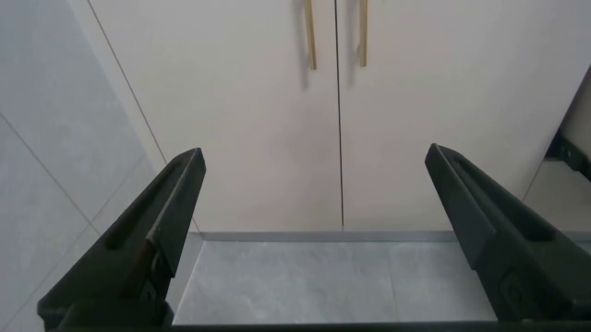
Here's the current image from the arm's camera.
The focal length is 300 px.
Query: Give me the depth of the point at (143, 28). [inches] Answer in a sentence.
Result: Relative to the camera, the point at (143, 28) sits at a depth of 20.0 inches.
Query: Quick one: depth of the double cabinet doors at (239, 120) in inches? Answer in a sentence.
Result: The camera's distance to the double cabinet doors at (239, 120) comes out to 24.1 inches.
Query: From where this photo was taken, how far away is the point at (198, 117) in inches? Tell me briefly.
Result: The point at (198, 117) is at a depth of 24.2 inches.
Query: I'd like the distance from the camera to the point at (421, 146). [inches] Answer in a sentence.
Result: The picture puts the point at (421, 146) at a depth of 24.4 inches.
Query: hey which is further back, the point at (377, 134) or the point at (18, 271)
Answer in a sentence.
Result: Of the pair the point at (377, 134) and the point at (18, 271), the one farther out is the point at (377, 134).
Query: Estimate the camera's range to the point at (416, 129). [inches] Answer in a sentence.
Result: In camera coordinates, the point at (416, 129) has a depth of 23.5 inches.
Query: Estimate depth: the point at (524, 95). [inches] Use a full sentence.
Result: The camera's distance to the point at (524, 95) comes out to 21.0 inches.
